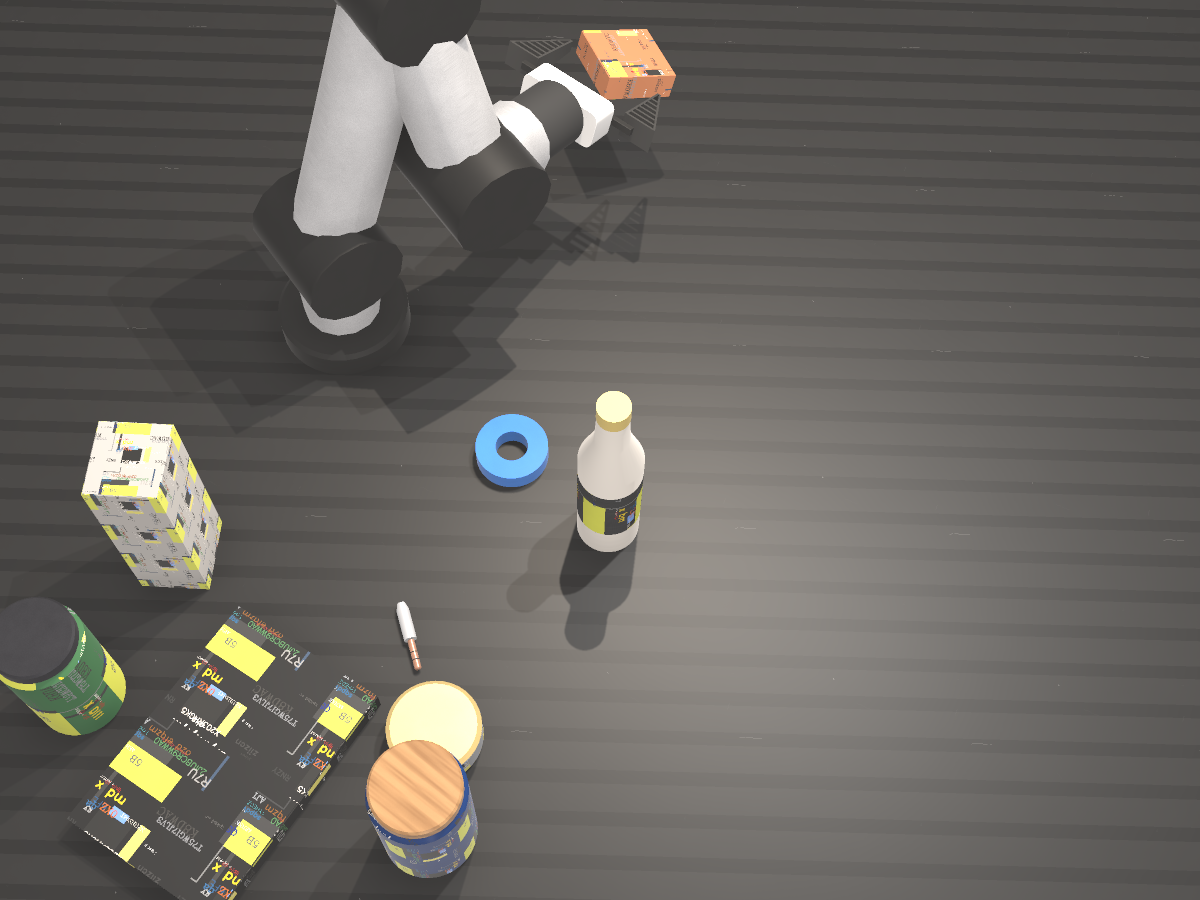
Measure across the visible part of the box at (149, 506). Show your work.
Physical size ≈ 9.6 cm
Edge pixels: (104, 529), (201, 481)
Apparent size = √((201 − 104)² + (529 − 481)²) = 108 px
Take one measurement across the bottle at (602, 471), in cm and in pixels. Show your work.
Physical size ≈ 5.8 cm
Edge pixels: (577, 471), (643, 471)
Apparent size = 643 − 577 = 66 px
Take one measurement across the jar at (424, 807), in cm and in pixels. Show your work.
Physical size ≈ 8.0 cm
Edge pixels: (372, 821), (471, 796)
Apparent size = √((471 − 372)² + (821 − 796)²) = 102 px
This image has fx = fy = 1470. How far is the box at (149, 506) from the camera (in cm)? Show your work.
Depth = focal length × physical size ÷ apparent size = 1470 × 9.6 ÷ 108 = 130.7 cm
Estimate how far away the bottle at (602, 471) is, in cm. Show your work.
Depth = focal length × physical size ÷ apparent size = 1470 × 5.8 ÷ 66 = 129.2 cm
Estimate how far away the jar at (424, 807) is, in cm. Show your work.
Depth = focal length × physical size ÷ apparent size = 1470 × 8.0 ÷ 102 = 115.3 cm
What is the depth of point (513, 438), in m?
1.458
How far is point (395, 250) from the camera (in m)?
1.380
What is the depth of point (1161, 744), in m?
1.329
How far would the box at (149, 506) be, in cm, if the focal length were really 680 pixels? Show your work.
Depth = focal length × physical size ÷ apparent size = 680 × 9.6 ÷ 108 = 60.4 cm
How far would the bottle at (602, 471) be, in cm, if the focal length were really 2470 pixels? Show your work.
Depth = focal length × physical size ÷ apparent size = 2470 × 5.8 ÷ 66 = 217.1 cm
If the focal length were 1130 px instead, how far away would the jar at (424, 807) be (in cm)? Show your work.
Depth = focal length × physical size ÷ apparent size = 1130 × 8.0 ÷ 102 = 88.6 cm
